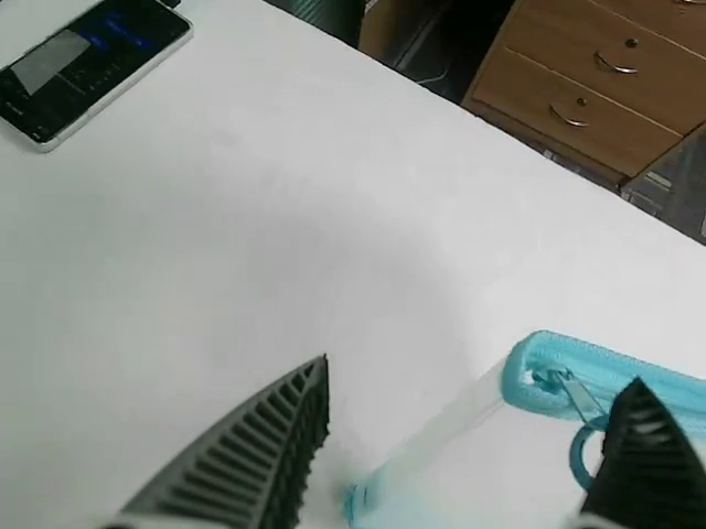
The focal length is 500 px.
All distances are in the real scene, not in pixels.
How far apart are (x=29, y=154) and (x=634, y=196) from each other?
1.374 m

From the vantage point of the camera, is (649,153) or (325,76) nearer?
(325,76)

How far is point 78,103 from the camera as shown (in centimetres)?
33.7

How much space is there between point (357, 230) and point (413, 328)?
79mm

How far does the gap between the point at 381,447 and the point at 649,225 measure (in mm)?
270

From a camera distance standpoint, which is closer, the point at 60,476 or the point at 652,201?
the point at 60,476

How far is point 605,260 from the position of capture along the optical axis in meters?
0.381

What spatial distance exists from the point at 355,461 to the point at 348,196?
0.584 feet

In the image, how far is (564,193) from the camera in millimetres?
387

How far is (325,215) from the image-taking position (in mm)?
355

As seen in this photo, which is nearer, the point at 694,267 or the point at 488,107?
the point at 694,267

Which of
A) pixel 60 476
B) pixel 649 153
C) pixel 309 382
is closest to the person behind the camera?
pixel 309 382

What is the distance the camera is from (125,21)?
0.354 m

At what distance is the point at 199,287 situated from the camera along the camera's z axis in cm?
32.9

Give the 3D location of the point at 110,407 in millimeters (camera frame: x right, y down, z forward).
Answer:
(-139, 90, 304)

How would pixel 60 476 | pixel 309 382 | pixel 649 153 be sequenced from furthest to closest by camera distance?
pixel 649 153 > pixel 60 476 > pixel 309 382

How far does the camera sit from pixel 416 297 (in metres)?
0.352

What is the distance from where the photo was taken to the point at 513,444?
34.1 cm

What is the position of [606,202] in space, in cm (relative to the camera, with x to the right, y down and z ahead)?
(20.6, -4.3, 39.1)

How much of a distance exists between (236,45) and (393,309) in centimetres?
22.2

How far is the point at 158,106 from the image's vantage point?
351 mm

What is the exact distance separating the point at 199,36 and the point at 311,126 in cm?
10.4

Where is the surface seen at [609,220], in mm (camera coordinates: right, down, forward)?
(207, -28, 389)
